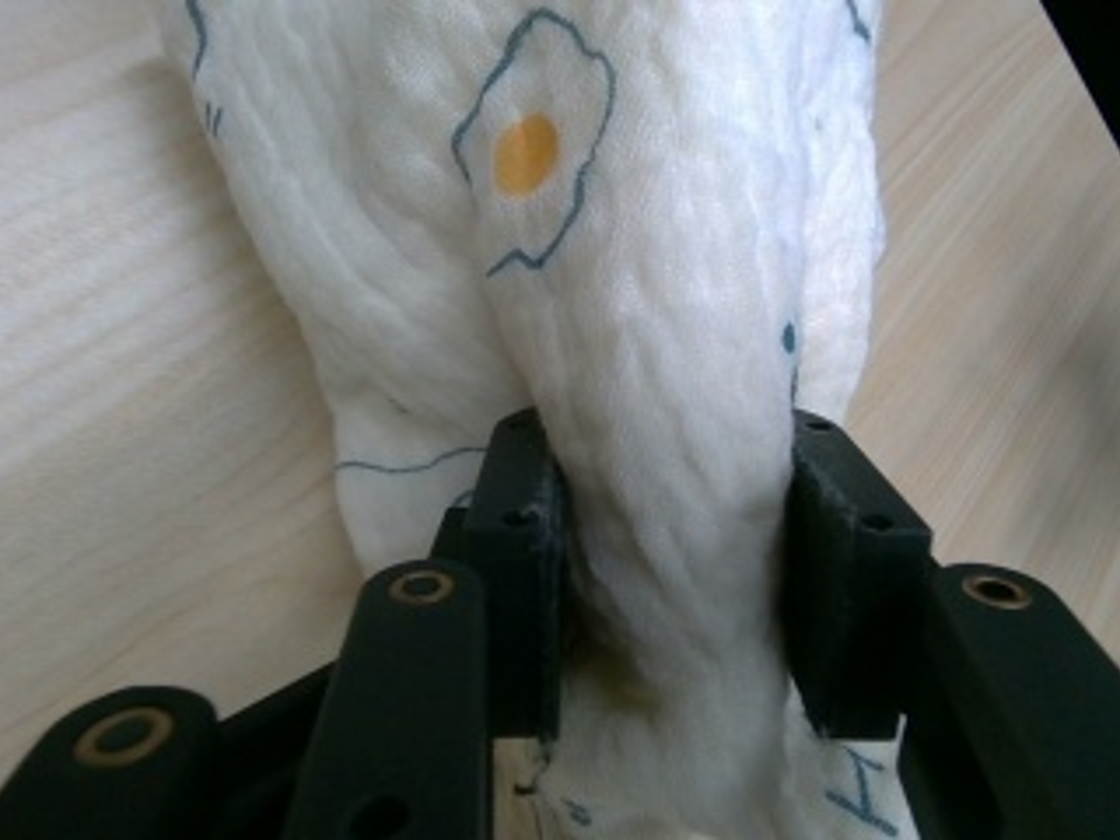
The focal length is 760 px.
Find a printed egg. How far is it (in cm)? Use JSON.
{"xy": [530, 155], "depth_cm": 8.3}
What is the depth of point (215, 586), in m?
0.12
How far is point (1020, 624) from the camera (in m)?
0.07
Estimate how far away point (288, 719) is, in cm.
6.5
